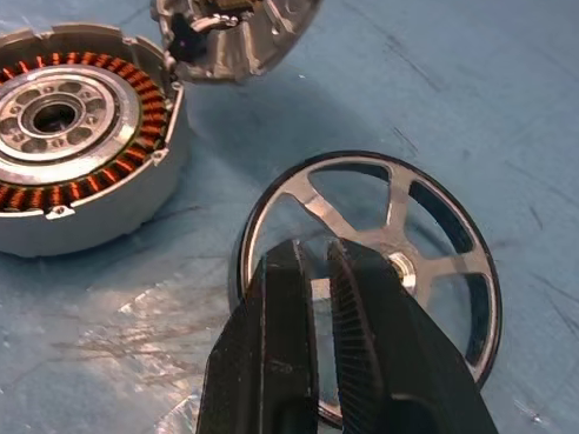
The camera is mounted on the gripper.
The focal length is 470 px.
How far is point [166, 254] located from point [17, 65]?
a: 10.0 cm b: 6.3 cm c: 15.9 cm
a
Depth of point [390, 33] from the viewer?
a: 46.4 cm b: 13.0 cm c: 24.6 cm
c
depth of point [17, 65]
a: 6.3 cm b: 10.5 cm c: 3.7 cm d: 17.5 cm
d
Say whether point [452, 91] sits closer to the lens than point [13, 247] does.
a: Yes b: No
b
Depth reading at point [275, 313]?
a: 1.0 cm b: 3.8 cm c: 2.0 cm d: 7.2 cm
d
